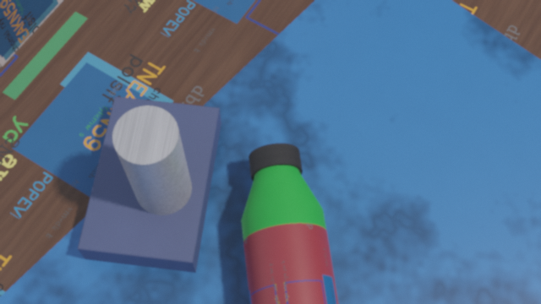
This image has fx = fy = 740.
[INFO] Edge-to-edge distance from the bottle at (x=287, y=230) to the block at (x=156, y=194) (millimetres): 22
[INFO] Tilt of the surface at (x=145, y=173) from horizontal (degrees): 90
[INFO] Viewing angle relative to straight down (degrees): 25
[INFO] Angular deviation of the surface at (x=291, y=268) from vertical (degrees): 88
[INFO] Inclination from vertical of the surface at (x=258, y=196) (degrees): 45
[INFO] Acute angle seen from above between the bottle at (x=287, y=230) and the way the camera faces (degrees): 7
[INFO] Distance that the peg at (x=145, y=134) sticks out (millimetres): 70
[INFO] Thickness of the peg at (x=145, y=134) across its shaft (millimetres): 32
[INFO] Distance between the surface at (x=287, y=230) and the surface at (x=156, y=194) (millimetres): 72
